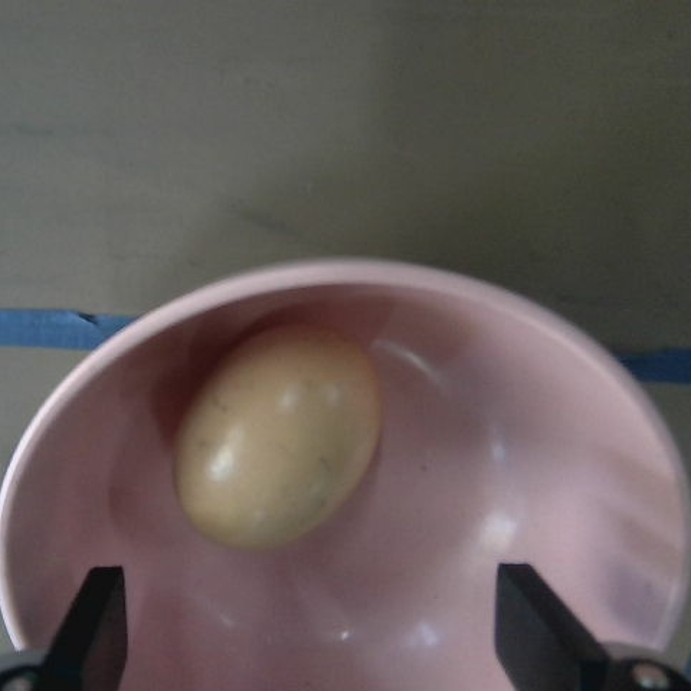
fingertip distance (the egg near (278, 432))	43 mm
